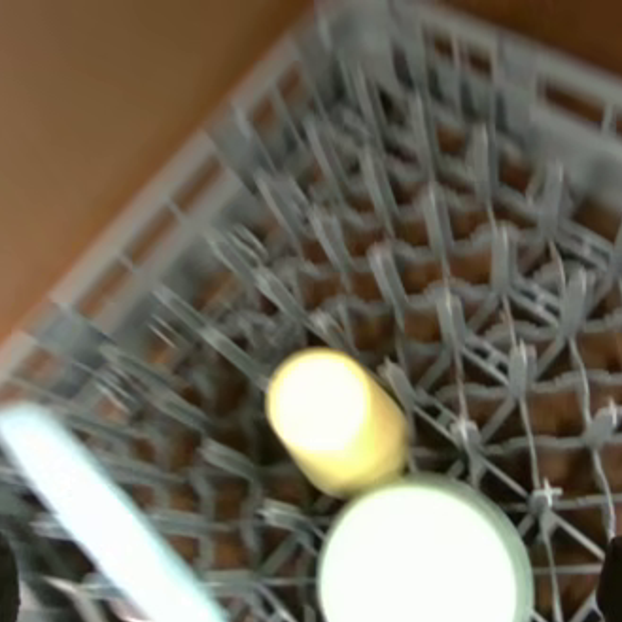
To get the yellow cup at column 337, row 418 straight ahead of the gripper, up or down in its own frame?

down

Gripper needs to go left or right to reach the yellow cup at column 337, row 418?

right

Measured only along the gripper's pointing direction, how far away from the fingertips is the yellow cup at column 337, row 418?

about 205 millimetres

